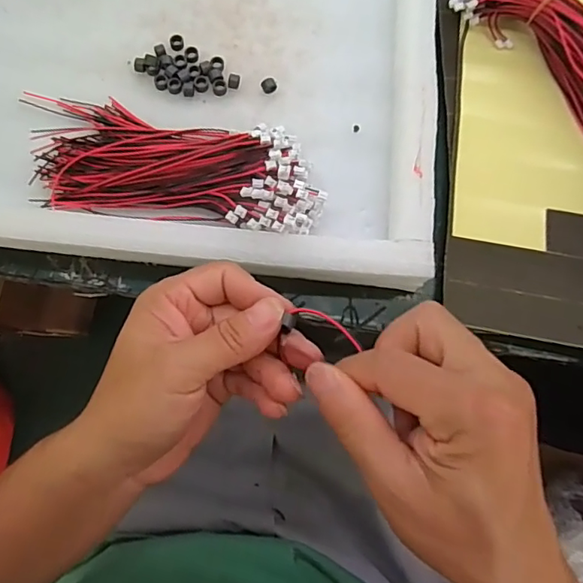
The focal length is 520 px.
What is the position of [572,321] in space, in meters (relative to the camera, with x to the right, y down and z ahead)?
(0.173, 0.014, 0.355)

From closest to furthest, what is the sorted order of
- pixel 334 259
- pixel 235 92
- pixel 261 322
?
pixel 261 322, pixel 334 259, pixel 235 92

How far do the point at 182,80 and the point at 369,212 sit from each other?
6.18 inches

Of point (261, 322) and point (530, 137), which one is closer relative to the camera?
point (261, 322)

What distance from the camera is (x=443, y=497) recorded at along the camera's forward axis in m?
0.218

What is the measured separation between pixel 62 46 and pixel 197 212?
0.163 metres

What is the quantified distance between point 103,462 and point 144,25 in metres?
0.292

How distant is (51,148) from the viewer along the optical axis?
315mm

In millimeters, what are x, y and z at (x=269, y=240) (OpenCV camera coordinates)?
(-14, -33, 310)

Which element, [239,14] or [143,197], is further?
[239,14]

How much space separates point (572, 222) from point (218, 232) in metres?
0.235

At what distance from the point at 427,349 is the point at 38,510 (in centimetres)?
19.2

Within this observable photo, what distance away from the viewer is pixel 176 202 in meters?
0.323

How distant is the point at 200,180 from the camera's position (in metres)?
0.318

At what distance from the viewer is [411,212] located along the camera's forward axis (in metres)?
0.322

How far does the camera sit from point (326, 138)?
34.8 cm

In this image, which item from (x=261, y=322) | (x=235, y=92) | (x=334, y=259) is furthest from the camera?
(x=235, y=92)

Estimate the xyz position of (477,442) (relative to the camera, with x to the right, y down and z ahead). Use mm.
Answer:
(66, 52, 210)

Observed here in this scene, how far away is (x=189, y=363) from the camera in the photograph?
0.769ft

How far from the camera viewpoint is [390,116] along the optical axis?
0.349 metres

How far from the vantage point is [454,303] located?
350 mm

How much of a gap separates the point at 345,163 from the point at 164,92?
137 millimetres

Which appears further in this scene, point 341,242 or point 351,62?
point 351,62
